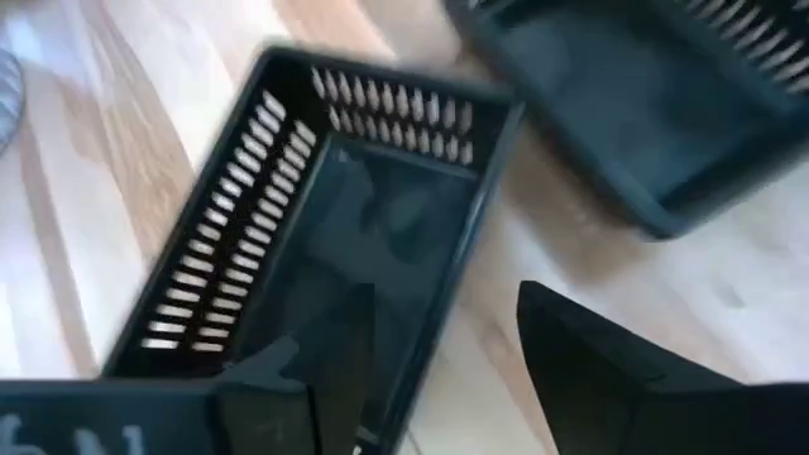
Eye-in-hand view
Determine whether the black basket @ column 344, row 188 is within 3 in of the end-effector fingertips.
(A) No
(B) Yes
A
